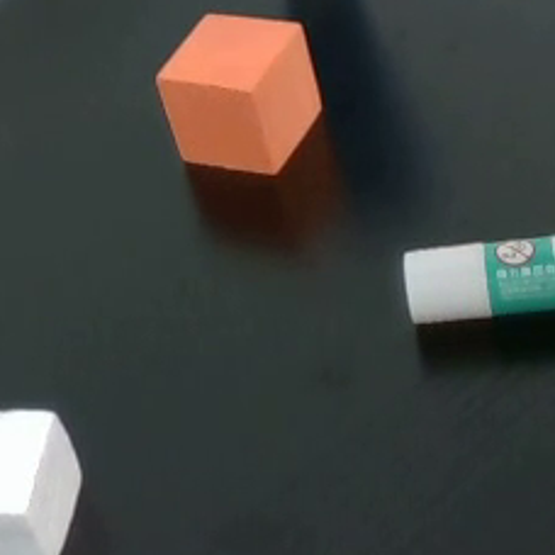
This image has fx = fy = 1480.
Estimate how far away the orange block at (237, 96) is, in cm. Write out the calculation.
Actual size ≈ 4.9 cm
Edges: (231, 165), (246, 18)
Size in pixels = √((246 - 231)² + (165 - 18)²) = 148 px
Distance from the camera = focal length · actual size / size in pixels = 1480 · 4.9 / 148 = 49.0 cm
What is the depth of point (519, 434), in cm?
38.1
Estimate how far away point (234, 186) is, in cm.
49.8
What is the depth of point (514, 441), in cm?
38.0
